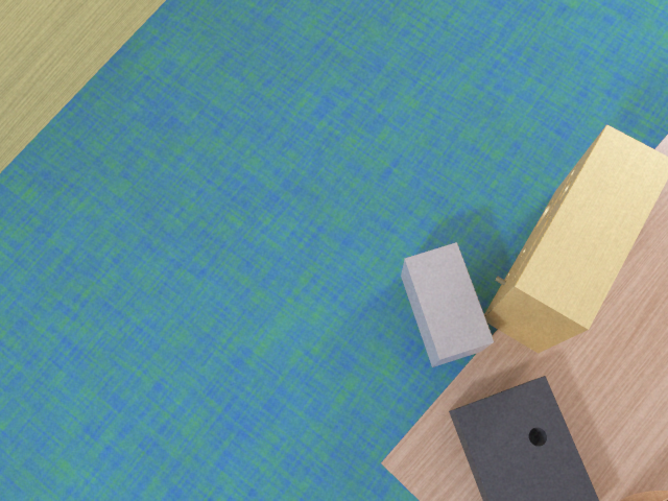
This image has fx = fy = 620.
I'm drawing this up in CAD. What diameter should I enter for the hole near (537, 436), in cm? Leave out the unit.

1.4

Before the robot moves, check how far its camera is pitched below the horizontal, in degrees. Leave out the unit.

73

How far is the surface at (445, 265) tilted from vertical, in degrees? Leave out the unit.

90

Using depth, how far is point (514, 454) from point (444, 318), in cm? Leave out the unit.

11.4

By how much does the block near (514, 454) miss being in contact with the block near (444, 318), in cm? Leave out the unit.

3.6

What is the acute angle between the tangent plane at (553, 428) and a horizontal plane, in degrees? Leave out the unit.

0

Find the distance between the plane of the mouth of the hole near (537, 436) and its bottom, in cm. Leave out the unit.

2.1

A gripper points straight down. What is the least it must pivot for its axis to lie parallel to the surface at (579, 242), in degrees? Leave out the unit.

90

